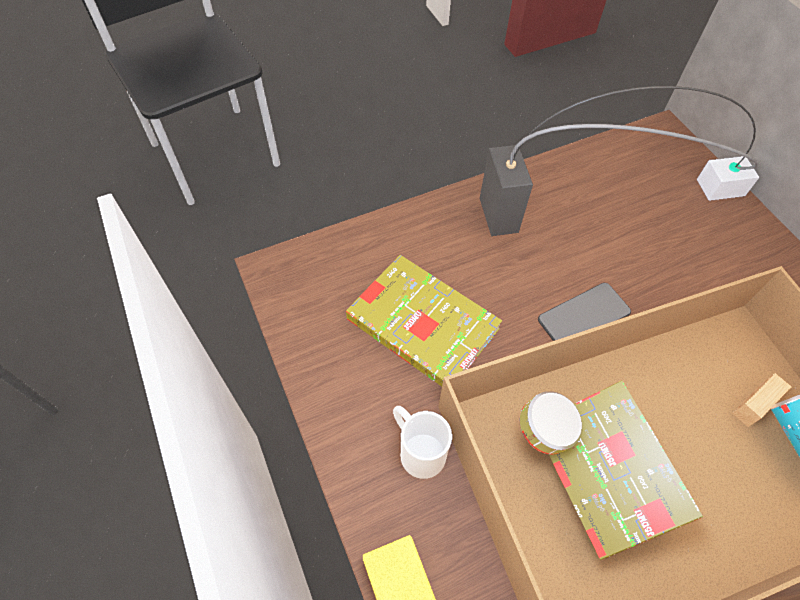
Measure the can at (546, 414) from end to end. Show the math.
Physical size ≈ 8.4 cm
Edges: (537, 395), (564, 450)
Size in pixels = √((564 - 537)² + (450 - 395)²) = 61 px
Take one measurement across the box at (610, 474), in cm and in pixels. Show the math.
Physical size ≈ 14.3 cm
Edges: (569, 495), (662, 448)
Size in pixels = √((662 - 569)² + (495 - 448)²) = 104 px
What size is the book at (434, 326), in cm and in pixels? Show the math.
Physical size ≈ 22.6 cm
Edges: (373, 283), (476, 356)
Size in pixels = √((476 - 373)² + (356 - 283)²) = 126 px
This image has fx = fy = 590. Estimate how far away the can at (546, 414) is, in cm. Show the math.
Distance = focal length × physical size / size in pixels = 590 × 8.4 / 61 = 81.2 cm
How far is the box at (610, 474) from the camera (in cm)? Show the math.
Distance = focal length × physical size / size in pixels = 590 × 14.3 / 104 = 81.1 cm
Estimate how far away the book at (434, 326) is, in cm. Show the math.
Distance = focal length × physical size / size in pixels = 590 × 22.6 / 126 = 105.8 cm
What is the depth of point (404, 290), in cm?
105.3
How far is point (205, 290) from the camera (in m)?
2.141
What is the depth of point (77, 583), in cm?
164.2
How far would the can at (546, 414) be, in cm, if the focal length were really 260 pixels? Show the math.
Distance = focal length × physical size / size in pixels = 260 × 8.4 / 61 = 35.8 cm
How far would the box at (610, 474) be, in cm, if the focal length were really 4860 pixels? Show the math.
Distance = focal length × physical size / size in pixels = 4860 × 14.3 / 104 = 668.2 cm
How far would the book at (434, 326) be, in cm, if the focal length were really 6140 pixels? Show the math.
Distance = focal length × physical size / size in pixels = 6140 × 22.6 / 126 = 1101.3 cm
